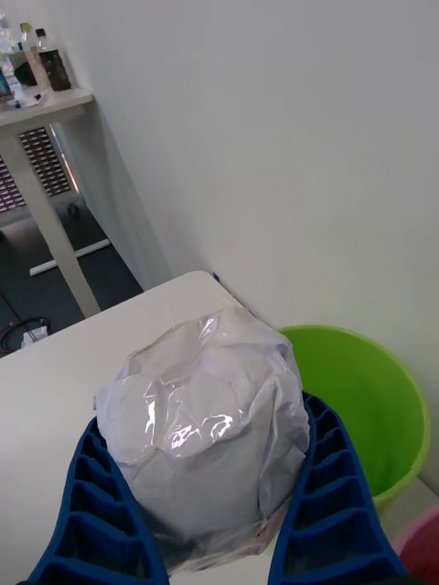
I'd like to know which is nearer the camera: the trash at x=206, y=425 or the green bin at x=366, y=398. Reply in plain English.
Comparing how far the trash at x=206, y=425 and the green bin at x=366, y=398 are from the camera, the nearer is the trash.

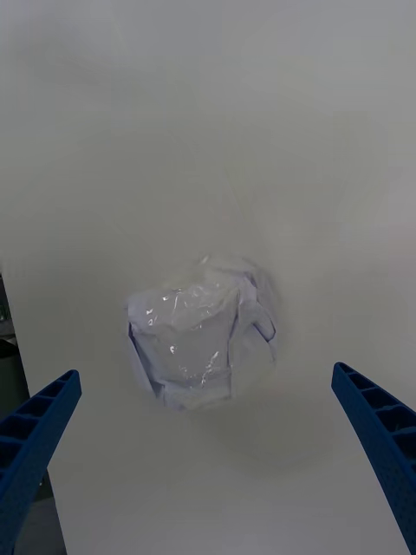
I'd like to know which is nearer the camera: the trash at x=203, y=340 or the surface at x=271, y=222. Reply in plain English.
Comparing how far the trash at x=203, y=340 and the surface at x=271, y=222 are from the camera, the nearer is the trash at x=203, y=340.

